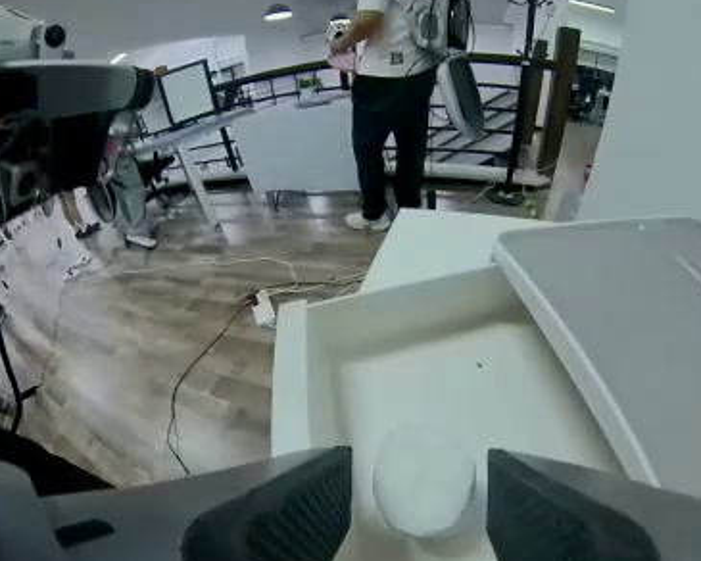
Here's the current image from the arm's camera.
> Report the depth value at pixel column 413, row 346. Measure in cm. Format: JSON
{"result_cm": 20.8}
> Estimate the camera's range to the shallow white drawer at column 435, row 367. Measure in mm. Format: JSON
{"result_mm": 191}
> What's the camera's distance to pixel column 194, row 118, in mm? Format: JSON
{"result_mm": 2210}
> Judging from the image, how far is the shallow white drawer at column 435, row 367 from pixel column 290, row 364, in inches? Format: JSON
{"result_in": 3.9}
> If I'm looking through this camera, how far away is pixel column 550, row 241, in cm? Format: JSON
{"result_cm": 17.2}
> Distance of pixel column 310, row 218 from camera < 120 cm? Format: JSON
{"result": false}
